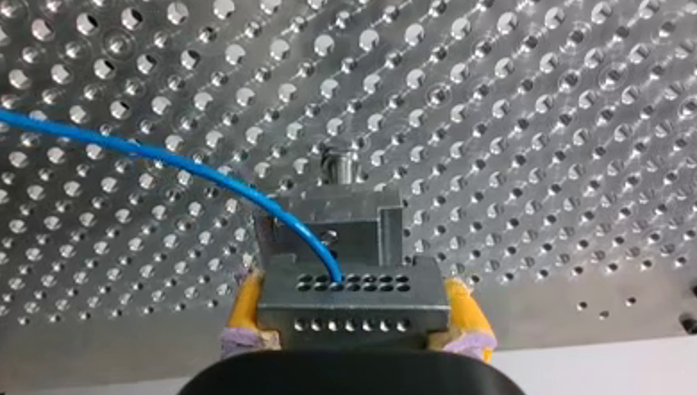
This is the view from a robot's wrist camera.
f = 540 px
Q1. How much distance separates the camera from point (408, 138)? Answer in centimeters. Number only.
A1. 26.8

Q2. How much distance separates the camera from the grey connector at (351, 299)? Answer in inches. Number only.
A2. 5.2

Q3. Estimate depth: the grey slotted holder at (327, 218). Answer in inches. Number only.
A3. 6.0

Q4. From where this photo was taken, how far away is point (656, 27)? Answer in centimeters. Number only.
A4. 23.9

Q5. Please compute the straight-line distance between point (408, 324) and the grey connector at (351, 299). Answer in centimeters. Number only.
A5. 1.5

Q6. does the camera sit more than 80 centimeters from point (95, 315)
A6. No

